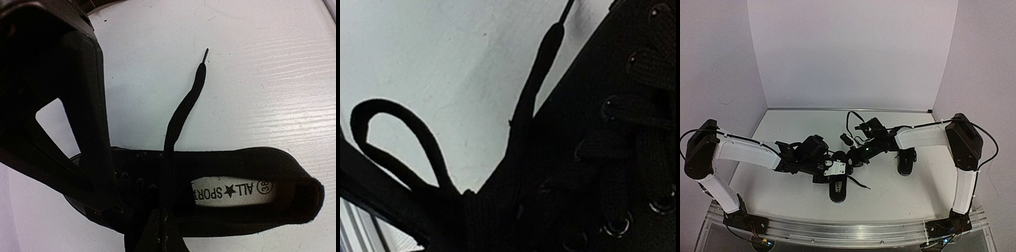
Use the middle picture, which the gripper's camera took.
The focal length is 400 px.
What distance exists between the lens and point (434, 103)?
0.839 feet

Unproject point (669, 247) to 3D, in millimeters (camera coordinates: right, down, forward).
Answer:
(50, 39, 112)

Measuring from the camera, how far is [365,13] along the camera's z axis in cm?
32.1

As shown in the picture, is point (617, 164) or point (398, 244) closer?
point (617, 164)

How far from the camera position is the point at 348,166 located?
0.119 meters

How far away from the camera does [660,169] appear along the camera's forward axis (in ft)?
0.354

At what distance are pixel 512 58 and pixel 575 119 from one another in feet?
0.263

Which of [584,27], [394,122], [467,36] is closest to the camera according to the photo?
[584,27]

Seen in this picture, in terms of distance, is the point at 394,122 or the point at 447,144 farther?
the point at 394,122

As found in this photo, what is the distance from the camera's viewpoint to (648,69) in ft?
0.374

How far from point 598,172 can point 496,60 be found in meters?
0.114

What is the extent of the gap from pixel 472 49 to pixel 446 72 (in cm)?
2.8

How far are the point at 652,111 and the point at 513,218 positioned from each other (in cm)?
6.0

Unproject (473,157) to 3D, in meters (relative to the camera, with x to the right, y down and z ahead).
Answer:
(-0.020, 0.019, 0.232)

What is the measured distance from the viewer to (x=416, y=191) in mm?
128

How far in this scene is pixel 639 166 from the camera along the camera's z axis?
11.2cm

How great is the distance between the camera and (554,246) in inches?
4.98

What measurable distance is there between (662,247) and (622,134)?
3.8 centimetres

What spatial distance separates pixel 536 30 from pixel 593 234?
113mm

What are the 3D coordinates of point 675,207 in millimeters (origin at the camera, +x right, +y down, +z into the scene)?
(49, 25, 107)

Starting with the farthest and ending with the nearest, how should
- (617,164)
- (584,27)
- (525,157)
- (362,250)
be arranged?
(362,250)
(584,27)
(525,157)
(617,164)

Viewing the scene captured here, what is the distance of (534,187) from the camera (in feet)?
0.455

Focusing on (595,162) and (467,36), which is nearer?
(595,162)
